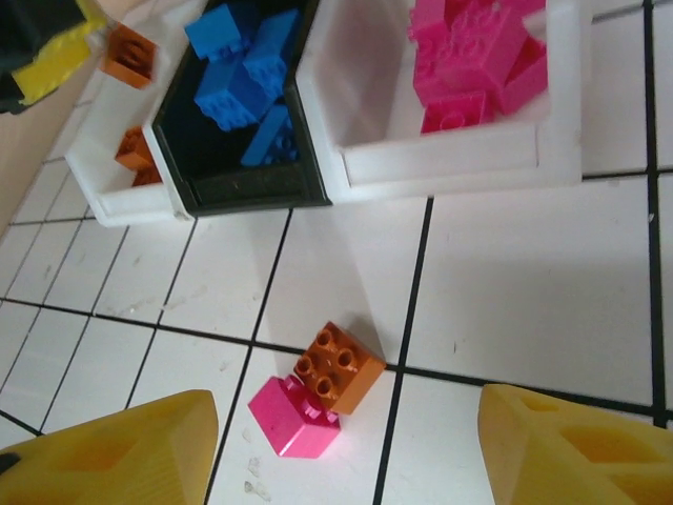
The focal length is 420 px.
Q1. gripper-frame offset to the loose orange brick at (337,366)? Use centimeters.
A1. left 0.2 cm, down 6.2 cm, forward 8.5 cm

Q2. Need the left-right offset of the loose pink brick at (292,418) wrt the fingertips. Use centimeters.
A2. left 2.2 cm

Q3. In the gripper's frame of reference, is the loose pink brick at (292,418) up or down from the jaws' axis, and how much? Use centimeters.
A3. down 7.5 cm

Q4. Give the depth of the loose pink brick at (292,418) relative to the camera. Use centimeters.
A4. 18.5 cm

